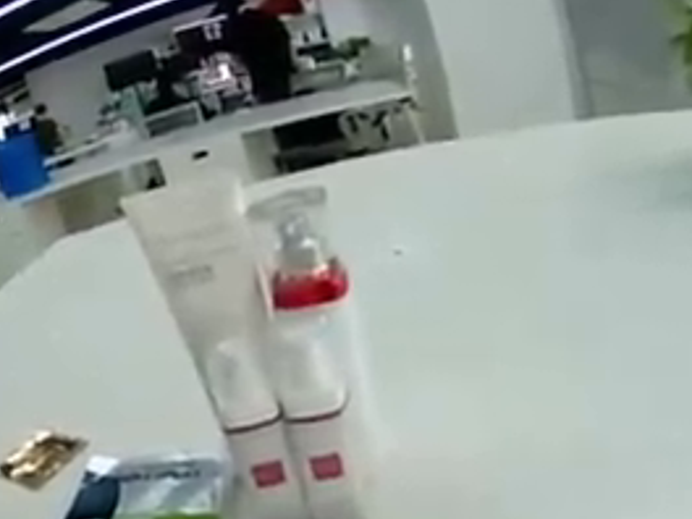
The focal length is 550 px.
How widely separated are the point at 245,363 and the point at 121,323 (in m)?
0.420

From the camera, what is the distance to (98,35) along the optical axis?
190.59 inches

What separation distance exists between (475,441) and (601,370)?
0.114m

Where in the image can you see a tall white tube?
[208, 331]

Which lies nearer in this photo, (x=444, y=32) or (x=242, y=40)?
(x=444, y=32)

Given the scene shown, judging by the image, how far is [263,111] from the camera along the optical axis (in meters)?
3.172

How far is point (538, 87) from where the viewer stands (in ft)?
8.767

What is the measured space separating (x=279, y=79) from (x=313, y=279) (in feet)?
12.125

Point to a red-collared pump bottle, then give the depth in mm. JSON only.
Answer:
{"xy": [307, 370], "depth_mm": 236}

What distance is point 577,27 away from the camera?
9.738ft

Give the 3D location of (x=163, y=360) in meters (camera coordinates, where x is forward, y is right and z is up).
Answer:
(0.489, -0.170, -0.094)

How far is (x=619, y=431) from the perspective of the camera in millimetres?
297

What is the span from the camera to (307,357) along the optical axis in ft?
0.779

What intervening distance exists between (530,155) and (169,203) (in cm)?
81.9

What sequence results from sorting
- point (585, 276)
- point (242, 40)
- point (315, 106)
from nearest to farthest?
point (585, 276) < point (315, 106) < point (242, 40)

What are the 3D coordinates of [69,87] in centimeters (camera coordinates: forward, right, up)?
(494.1, -268.2, 186.2)

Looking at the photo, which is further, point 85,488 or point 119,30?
point 119,30

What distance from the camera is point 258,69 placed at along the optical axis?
376.4 centimetres

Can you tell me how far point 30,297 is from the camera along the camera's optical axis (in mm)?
795
